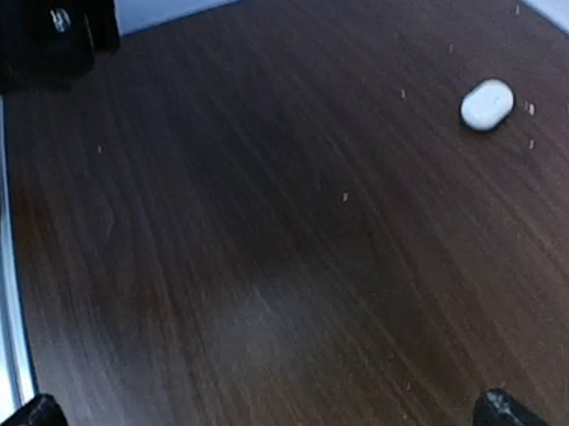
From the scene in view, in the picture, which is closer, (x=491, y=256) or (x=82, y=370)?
(x=82, y=370)

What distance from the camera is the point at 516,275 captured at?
0.383 m

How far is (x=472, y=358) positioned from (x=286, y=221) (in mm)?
186

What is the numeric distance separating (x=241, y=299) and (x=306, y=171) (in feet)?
0.451

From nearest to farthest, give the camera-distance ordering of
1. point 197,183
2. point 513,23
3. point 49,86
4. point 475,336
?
point 49,86 → point 475,336 → point 197,183 → point 513,23

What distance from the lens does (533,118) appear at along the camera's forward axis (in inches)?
19.27

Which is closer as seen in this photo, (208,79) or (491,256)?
(491,256)

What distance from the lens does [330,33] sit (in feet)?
1.940

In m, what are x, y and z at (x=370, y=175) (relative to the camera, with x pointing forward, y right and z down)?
(0.453, 0.076, -0.032)

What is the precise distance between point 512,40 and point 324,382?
1.581 ft

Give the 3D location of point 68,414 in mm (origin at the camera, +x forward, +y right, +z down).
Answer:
(328, -151, 148)

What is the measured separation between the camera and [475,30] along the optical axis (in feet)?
1.935

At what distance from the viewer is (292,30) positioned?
1.971ft

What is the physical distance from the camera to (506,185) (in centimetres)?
43.9

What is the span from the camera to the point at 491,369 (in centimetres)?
33.9

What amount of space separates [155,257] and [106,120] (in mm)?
189

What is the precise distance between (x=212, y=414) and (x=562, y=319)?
0.269 meters

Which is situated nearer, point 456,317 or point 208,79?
point 456,317

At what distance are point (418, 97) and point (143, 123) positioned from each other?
288 mm

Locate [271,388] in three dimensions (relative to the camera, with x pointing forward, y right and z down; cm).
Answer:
(34.2, -0.8, 12.2)

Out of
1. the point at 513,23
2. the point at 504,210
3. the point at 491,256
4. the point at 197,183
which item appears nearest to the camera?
the point at 491,256

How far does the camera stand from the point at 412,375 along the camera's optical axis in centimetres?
34.2

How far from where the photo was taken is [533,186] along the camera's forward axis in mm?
436
